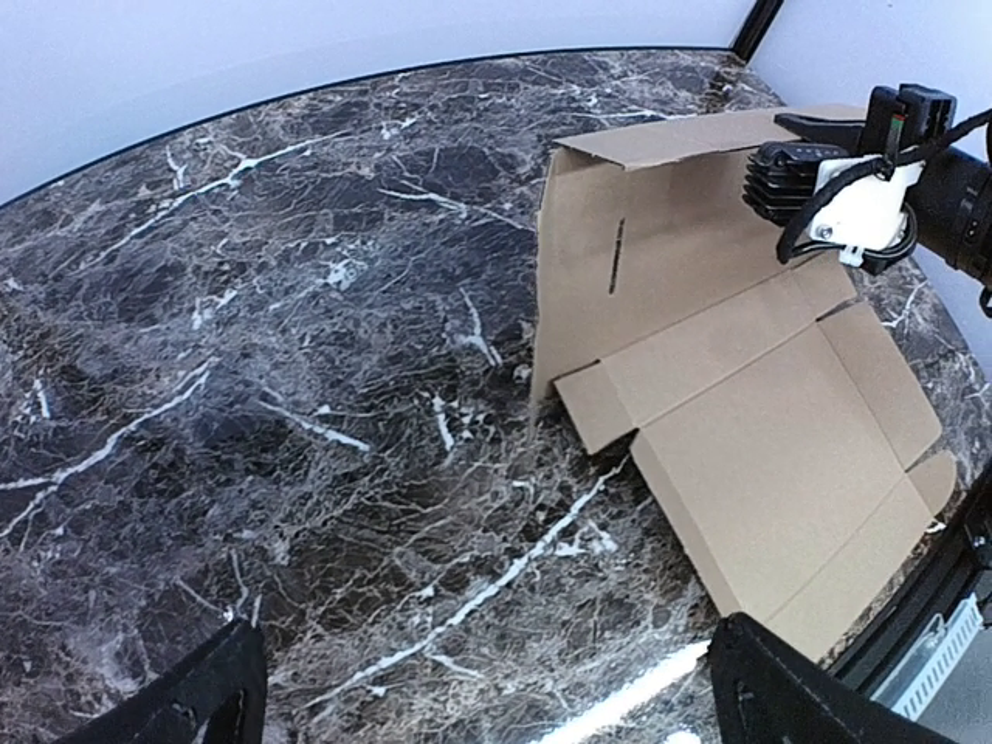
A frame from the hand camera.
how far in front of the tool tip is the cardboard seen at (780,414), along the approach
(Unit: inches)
Approx. 11.5 in
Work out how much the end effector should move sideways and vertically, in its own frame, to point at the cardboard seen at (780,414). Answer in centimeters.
24.8 cm to the right; 10.7 cm down
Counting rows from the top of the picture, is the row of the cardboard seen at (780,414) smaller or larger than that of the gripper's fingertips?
Smaller
